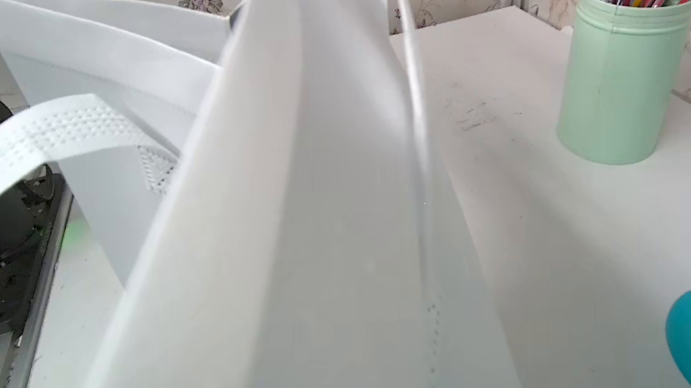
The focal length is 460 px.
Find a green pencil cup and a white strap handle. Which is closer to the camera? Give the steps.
Green pencil cup: at (626, 44), depth ≈ 40.8 cm
White strap handle: at (70, 126), depth ≈ 13.0 cm
Comparison: 13.0 < 40.8
Closer: white strap handle
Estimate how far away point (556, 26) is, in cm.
81.0
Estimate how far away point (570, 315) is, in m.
0.35
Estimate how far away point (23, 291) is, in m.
0.39
